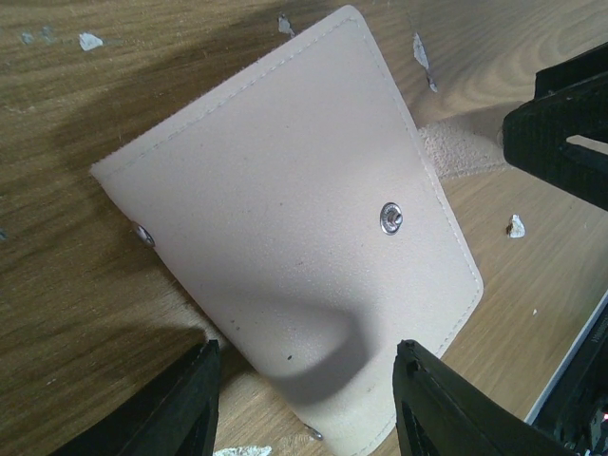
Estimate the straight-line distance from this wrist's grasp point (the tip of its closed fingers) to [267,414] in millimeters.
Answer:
28

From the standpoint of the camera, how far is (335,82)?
92 millimetres

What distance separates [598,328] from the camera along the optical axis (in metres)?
0.281

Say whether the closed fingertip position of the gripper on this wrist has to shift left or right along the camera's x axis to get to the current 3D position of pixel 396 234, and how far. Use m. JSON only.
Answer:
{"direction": "right", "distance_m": 0.026}

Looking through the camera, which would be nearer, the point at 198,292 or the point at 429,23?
the point at 198,292

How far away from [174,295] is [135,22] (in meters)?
0.062

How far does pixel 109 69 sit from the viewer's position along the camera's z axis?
7.8 cm

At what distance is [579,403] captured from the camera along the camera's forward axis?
26.0cm

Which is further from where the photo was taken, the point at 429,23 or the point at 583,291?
the point at 583,291

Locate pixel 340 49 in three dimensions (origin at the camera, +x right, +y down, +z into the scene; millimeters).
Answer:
(9, -45, 92)

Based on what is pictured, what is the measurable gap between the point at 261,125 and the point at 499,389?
0.199 metres

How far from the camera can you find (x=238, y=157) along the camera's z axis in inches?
3.13

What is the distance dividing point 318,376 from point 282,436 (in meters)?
0.034

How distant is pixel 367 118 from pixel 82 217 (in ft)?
0.234

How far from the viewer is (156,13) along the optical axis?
8.2 cm

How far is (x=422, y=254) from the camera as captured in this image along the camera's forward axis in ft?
0.372

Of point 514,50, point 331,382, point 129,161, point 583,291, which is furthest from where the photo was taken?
point 583,291

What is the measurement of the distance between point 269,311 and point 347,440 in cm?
4.9

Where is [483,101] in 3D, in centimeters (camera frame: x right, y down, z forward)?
(7.9, -5.7, 16.2)

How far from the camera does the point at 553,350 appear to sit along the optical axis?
0.794ft

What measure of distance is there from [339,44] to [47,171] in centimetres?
7.1

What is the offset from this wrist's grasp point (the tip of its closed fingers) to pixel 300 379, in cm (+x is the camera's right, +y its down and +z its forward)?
(-0.1, 0.3, -0.1)

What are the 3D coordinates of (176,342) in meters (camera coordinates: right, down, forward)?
(-0.031, 0.027, 0.092)

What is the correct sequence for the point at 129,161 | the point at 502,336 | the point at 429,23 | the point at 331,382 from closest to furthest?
the point at 129,161 < the point at 331,382 < the point at 429,23 < the point at 502,336

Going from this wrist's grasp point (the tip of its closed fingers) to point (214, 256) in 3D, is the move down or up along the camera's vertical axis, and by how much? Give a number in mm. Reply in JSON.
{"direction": "up", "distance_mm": 29}

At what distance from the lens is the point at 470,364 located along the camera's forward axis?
17.9cm

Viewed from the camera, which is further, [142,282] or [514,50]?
[514,50]
